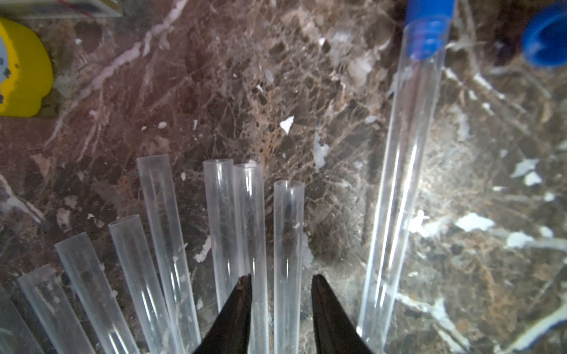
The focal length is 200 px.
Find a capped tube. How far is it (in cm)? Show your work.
Pixel: (402, 183)
Edges: (382, 169), (419, 176)
Apparent size = √((419 - 382)² + (176 - 169)²) = 38 px
Actual size ≈ 1.7 cm
Depth = focal length × actual size / apparent size = 200 × 1.7 / 38 = 8.9 cm
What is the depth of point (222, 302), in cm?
12.5
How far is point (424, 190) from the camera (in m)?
0.10
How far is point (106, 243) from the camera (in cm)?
13.2
